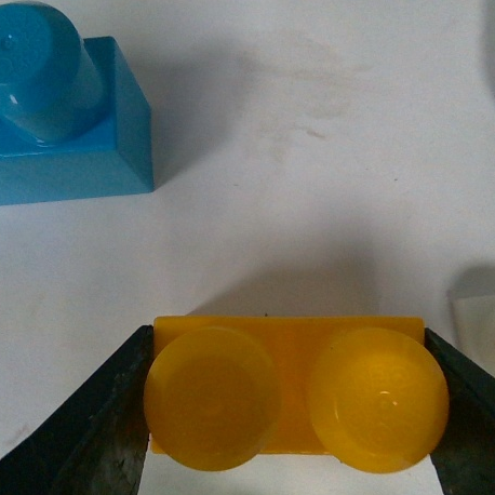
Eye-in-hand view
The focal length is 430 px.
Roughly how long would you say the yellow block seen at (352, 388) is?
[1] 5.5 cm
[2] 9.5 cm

1

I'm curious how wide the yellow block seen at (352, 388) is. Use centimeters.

2.8 cm

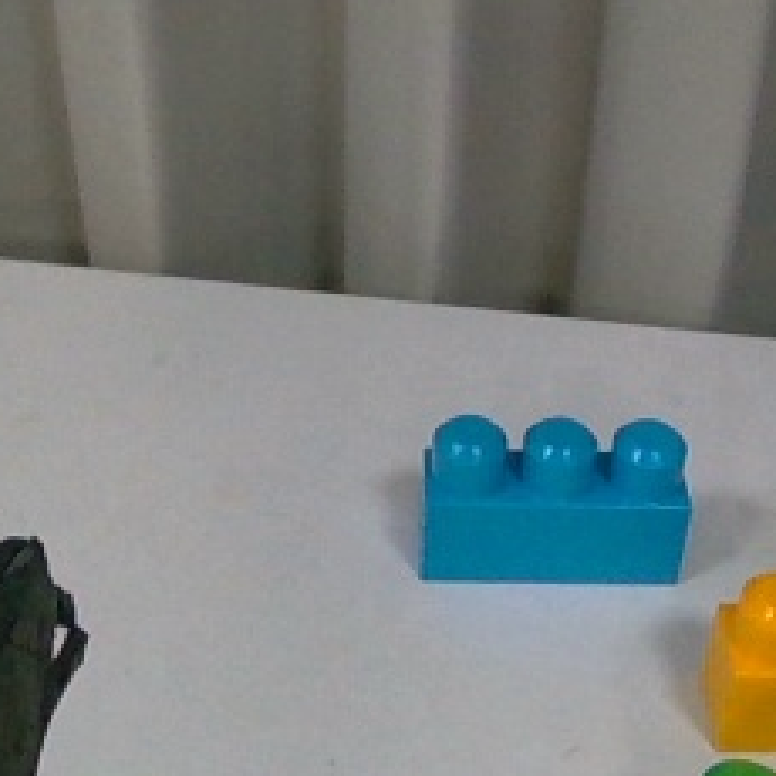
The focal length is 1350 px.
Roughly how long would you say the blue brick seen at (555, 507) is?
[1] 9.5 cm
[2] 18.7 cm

1

